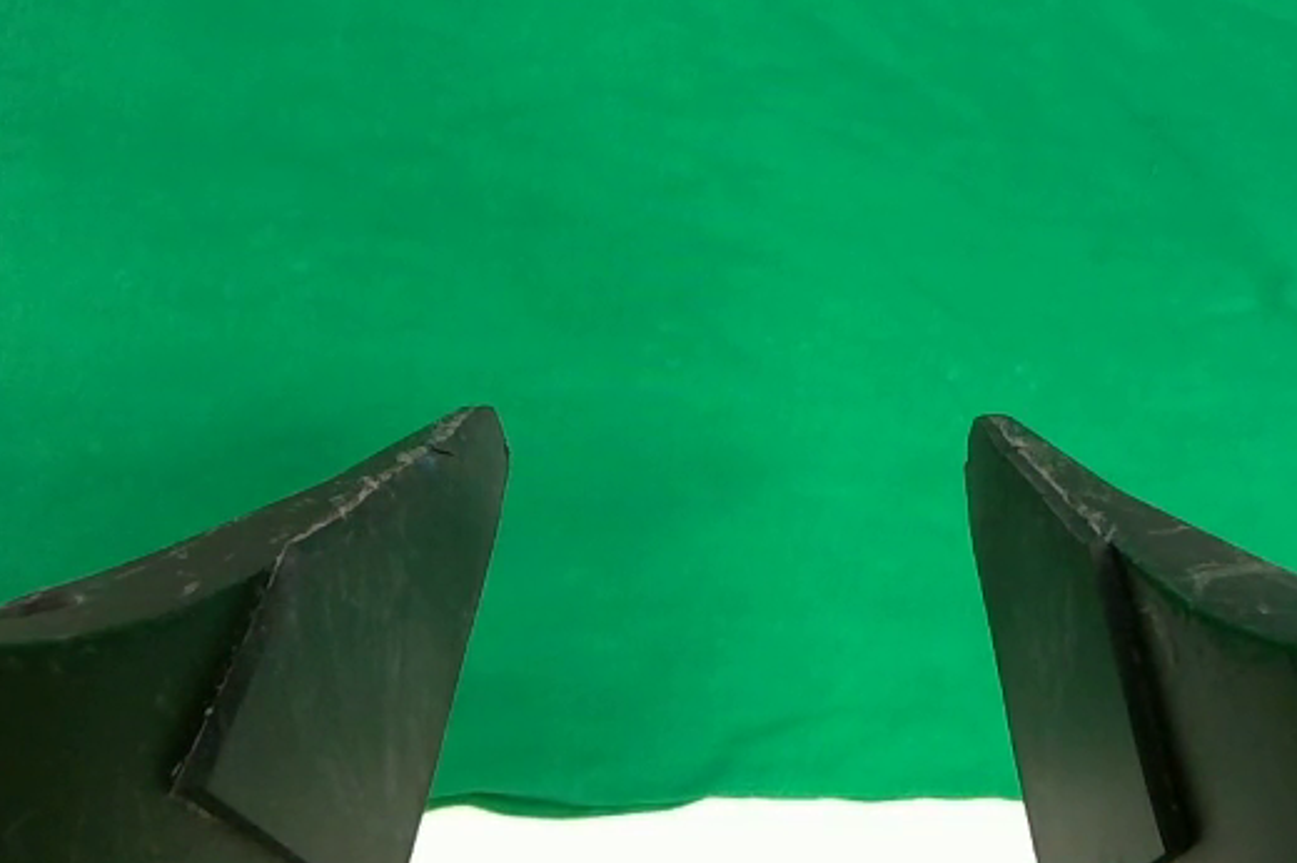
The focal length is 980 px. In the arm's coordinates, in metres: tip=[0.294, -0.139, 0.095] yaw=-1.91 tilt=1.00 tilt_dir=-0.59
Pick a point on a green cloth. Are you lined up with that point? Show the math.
Green cloth: pixel (752, 103)
Spot straight below the gripper: (619, 423)
Offset right in the picture ≈ 0.030 m
Offset up in the picture ≈ 0.076 m
Picture right, in the arm's axes = (cos(yaw), sin(yaw)) = (cos(-1.91), sin(-1.91)) = (-0.333, -0.943)
Picture up, in the arm's axes = (-sin(yaw), cos(yaw)) = (0.943, -0.333)
Move = offset right × picture right + offset up × picture up = 0.030 × (-0.333, -0.943) + 0.076 × (0.943, -0.333) = (0.062, -0.054) m
New position = tip + move = (0.294, -0.139) + (0.062, -0.054) = (0.356, -0.193) m
Distance to move = √(0.062² + (-0.054)²) = 0.082 m
Lined up (within 0.02 m)? 0.082 ≥ 0.02, so no
